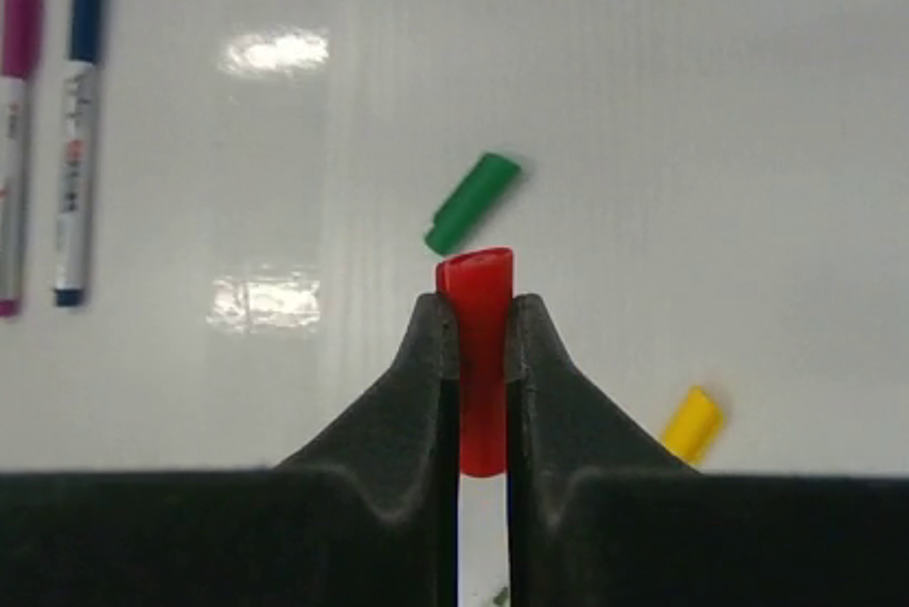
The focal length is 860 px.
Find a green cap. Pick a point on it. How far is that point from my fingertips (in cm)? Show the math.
Where the fingertips would meet: at (485, 313), depth: about 15.0 cm
Green cap: at (493, 172), depth: about 29.6 cm
Ahead = object depth - fingertip depth = 29.6 - 15.0 = 14.6 cm
Right of the fingertips: about 0.2 cm
Down from the fingertips: about -3.3 cm
Distance = sqrt(ahead^2 + right^2 + down^2) = sqrt(14.6^2 + 0.2^2 + (-3.3)^2) = 15.0 cm
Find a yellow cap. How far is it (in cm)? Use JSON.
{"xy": [699, 419], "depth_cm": 27.2}
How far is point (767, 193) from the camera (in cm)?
28.0
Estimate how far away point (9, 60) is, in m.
0.354
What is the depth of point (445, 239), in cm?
30.0
